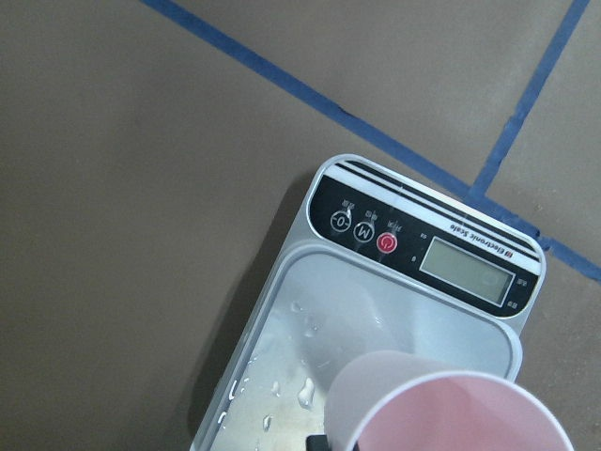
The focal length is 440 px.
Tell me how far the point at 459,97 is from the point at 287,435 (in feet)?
0.73

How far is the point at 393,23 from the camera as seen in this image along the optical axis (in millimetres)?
264

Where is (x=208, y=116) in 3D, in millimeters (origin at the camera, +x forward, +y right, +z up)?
(256, -54, 65)

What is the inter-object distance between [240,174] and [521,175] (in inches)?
6.83

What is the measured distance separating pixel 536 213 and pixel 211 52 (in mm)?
221

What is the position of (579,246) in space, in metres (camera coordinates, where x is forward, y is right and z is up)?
(0.276, 0.177, -0.012)

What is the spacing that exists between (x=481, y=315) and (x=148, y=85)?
0.23 meters

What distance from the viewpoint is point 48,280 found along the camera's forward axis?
250mm

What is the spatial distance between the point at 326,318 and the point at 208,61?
162mm

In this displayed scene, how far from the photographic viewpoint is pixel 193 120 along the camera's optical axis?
0.838 ft

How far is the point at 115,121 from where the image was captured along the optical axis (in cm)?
25.2

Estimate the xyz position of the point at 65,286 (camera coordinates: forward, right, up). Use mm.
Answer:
(251, -135, -33)

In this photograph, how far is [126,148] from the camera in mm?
252

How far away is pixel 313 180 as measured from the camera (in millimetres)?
246

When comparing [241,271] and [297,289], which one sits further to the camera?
[241,271]

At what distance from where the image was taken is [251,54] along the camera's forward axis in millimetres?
257

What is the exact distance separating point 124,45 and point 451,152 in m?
0.20

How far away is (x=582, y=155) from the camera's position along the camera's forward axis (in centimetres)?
27.5

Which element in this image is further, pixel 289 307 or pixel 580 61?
pixel 580 61

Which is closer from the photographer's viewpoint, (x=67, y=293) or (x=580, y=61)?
(x=67, y=293)

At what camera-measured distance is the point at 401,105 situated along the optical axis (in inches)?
10.45
